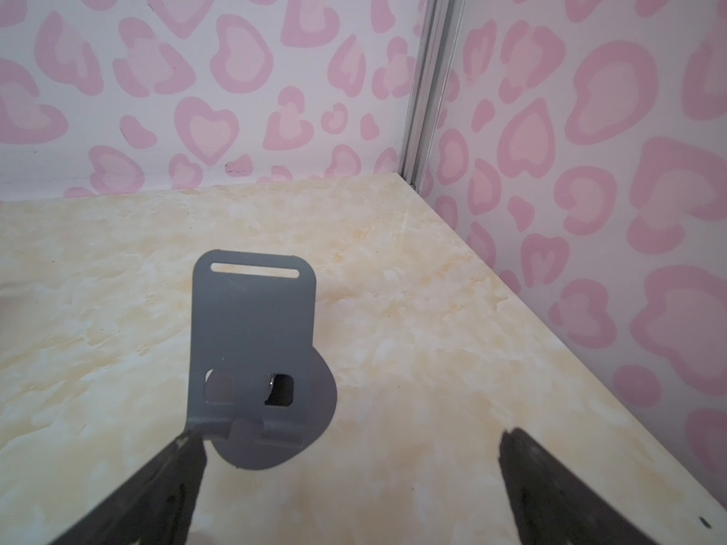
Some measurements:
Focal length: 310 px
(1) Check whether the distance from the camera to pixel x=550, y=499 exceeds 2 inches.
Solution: yes
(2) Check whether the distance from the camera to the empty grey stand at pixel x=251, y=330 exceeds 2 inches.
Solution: yes
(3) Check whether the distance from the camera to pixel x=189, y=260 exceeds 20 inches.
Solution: no
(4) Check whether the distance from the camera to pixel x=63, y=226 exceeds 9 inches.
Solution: yes
